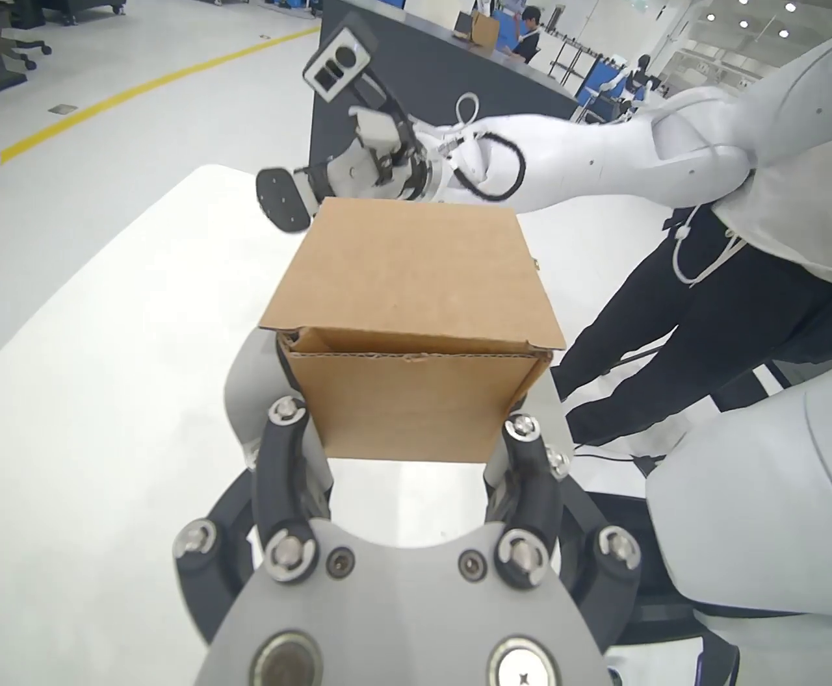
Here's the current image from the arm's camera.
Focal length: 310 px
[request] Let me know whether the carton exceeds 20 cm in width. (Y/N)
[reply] N.
